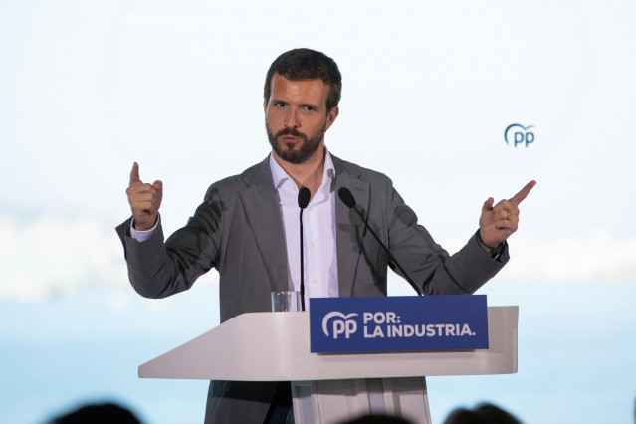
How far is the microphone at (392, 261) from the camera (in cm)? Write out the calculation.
Edges: (341, 187), (418, 295)
Actual span across the view ≈ 40.1 cm
Span in pixels = √((418 - 341)² + (295 - 187)²) = 133 px
Focal length ≈ 1980 px
Distance from the camera = focal length × actual span / span in pixels = 1980 × 40.1 / 133 = 597.0 cm
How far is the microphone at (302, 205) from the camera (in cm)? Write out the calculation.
Edges: (304, 186), (304, 310)
Actual span across the view ≈ 36.7 cm
Span in pixels = 310 - 186 = 124 px
Distance from the camera = focal length × actual span / span in pixels = 1980 × 36.7 / 124 = 586.0 cm
